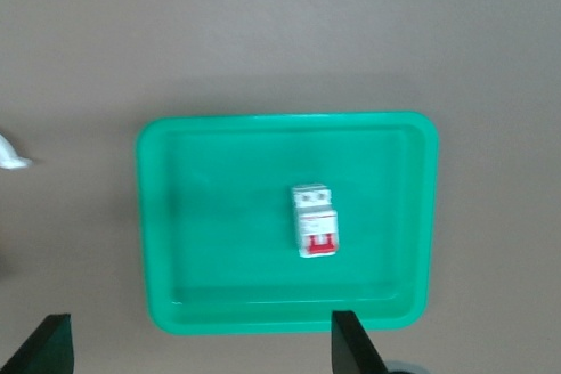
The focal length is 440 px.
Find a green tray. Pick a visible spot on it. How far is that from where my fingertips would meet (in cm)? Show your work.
Where the fingertips would meet: pixel (201, 319), depth ≈ 16.4 cm
Green tray: pixel (206, 306), depth ≈ 54.9 cm
Forward = object depth − fingertip depth = 54.9 − 16.4 = 38.5 cm
Right of the fingertips ≈ -1.9 cm
Down from the fingertips ≈ 12.4 cm
Distance = √(forward² + right² + down²) = √(38.5² + (-1.9)² + 12.4²) = 40.5 cm
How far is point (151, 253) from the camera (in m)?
0.51
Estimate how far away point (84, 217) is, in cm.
53.0
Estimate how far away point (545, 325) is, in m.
0.56
